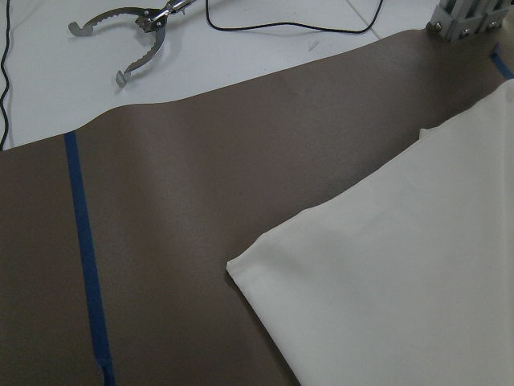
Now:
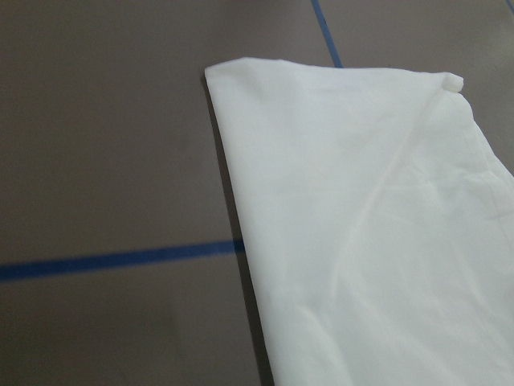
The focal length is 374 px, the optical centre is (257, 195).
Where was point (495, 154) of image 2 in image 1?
out of view
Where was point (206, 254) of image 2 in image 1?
out of view
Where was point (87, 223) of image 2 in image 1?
out of view
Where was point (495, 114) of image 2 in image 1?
out of view
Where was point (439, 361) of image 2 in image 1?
out of view
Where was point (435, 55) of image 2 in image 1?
out of view
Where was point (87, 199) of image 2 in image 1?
out of view
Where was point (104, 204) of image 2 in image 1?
out of view
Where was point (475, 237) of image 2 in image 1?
out of view
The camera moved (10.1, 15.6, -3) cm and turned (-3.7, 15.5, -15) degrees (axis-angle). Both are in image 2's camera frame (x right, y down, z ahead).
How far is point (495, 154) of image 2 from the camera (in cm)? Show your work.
Same point in image 1: out of view, so can't triangulate
Depth ≈ 41.3 cm
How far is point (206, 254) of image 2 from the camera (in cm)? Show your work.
Same point in image 1: out of view, so can't triangulate
Depth ≈ 25.5 cm
